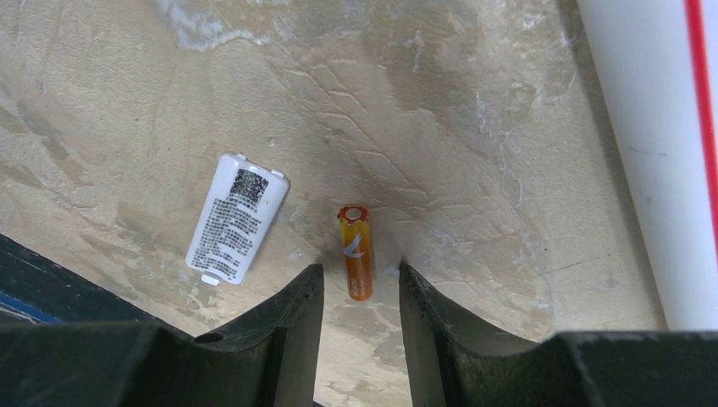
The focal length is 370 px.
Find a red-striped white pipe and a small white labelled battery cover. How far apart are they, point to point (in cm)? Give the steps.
Red-striped white pipe: at (651, 37), depth: about 6.8 cm
Small white labelled battery cover: at (247, 188), depth: about 12.6 cm
Offset across the image: about 9.7 cm
Depth offset = 12.6 - 6.8 = 5.8 cm
Distance = sqrt(offset across the image^2 + depth offset^2) = sqrt(9.7^2 + 5.8^2) = 11.3 cm
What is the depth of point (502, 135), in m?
0.11
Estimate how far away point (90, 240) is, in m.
0.15
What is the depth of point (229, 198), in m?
0.13
